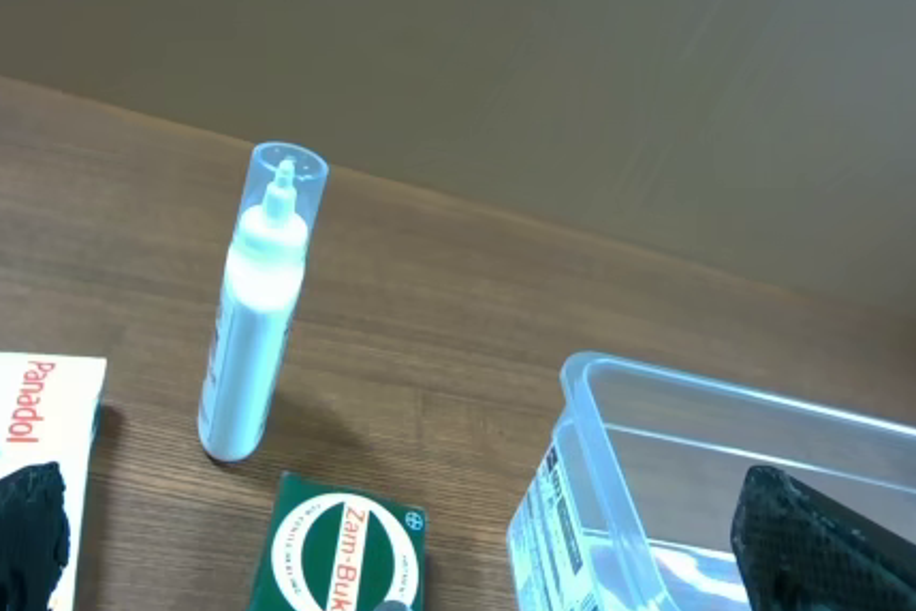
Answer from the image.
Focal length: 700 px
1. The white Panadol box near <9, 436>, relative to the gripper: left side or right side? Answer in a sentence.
Horizontally, the white Panadol box near <9, 436> is offset from the gripper to the left.
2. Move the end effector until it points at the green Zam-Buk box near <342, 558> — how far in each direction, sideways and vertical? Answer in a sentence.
To aim the arm at the green Zam-Buk box near <342, 558>, jog it 23 mm left and 138 mm down.
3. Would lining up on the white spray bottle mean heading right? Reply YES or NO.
NO.
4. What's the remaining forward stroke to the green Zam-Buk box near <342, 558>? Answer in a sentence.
Along the gripper's pointing direction, the green Zam-Buk box near <342, 558> lies ahead of the fingertips by 108 mm.
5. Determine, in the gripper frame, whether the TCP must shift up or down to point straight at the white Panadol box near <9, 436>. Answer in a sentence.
In the end effector's frame, the vertical direction toward the white Panadol box near <9, 436> is down.
